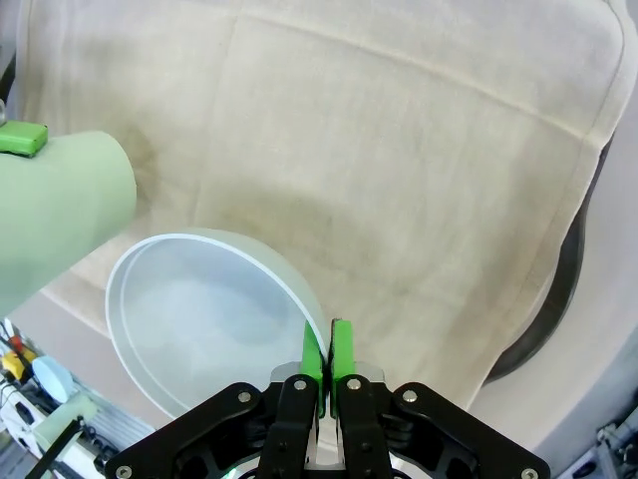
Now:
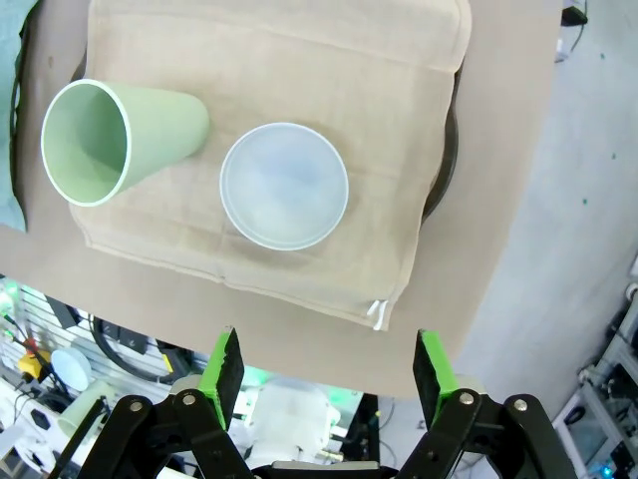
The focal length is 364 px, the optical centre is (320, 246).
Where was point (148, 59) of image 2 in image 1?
[86, 57]
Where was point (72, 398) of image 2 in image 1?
[53, 406]
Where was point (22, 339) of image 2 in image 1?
[6, 338]
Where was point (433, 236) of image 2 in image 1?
[491, 386]
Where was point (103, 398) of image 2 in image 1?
[80, 419]
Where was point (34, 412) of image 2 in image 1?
[18, 405]
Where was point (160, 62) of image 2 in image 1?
[100, 63]
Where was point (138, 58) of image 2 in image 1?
[75, 55]
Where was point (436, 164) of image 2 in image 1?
[529, 301]
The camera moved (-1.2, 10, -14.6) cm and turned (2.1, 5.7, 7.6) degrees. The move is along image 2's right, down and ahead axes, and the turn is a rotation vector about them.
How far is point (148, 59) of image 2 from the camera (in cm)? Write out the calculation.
In image 1: (86, 57)
Lens distortion: too large to triangulate
Depth by eye ≈ 32.3 cm
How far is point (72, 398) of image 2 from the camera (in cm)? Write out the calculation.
In image 1: (53, 406)
Lens distortion: too large to triangulate
Depth by eye ≈ 71.9 cm
